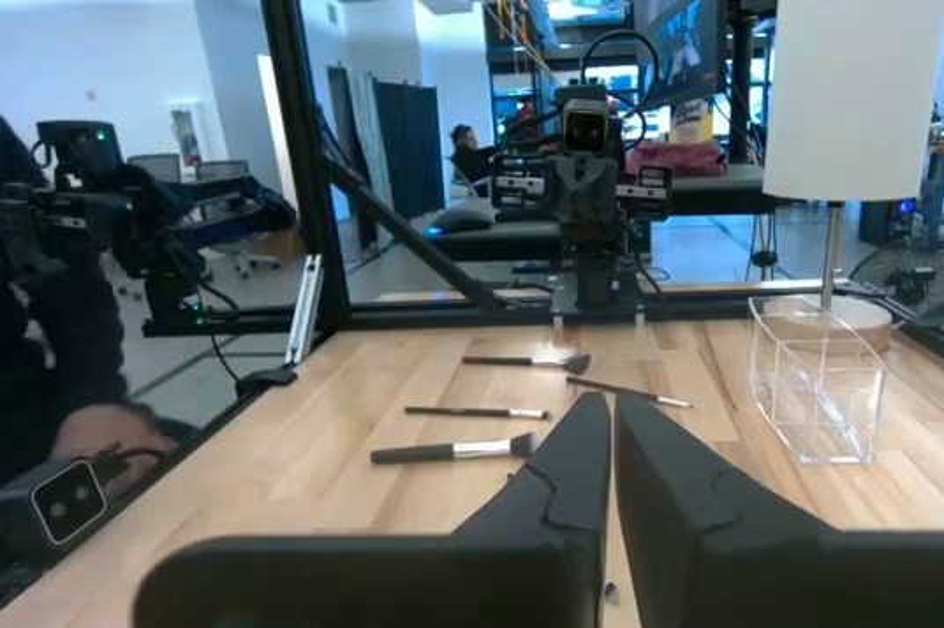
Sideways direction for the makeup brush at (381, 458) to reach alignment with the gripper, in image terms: right.
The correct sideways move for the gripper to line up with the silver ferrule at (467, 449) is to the left.
